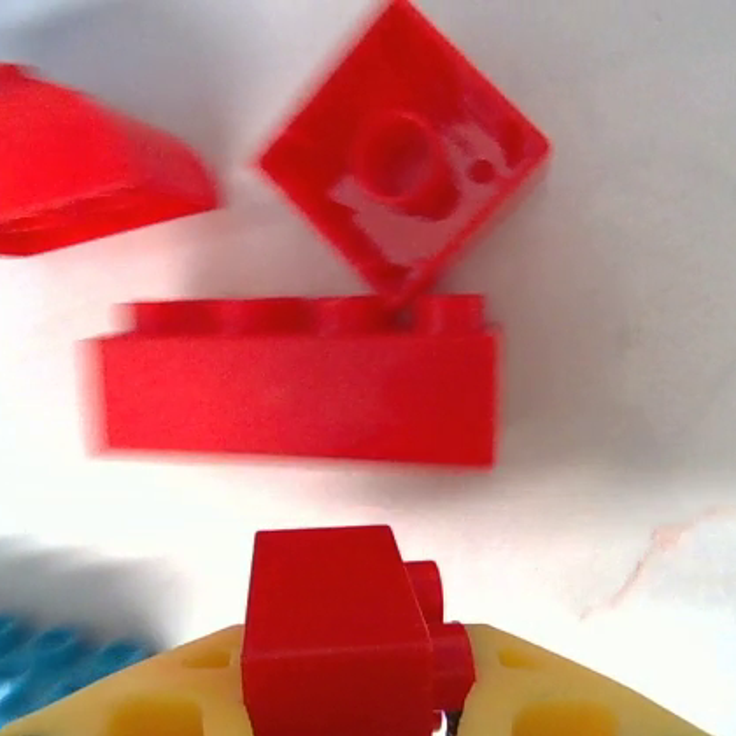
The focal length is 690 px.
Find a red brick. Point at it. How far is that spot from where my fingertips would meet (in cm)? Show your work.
Where the fingertips would meet: pixel (358, 666), depth ≈ 9.4 cm
Red brick: pixel (326, 614), depth ≈ 7.4 cm
Forward = object depth - fingertip depth = 7.4 - 9.4 = -2.0 cm
Right of the fingertips ≈ -0.4 cm
Down from the fingertips ≈ -1.3 cm
Straight-line distance = sqrt(forward^2 + right^2 + down^2) = sqrt((-2.0)^2 + (-0.4)^2 + (-1.3)^2) = 2.4 cm
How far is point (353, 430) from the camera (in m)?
0.100
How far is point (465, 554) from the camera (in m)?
0.131
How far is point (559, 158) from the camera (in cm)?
11.4
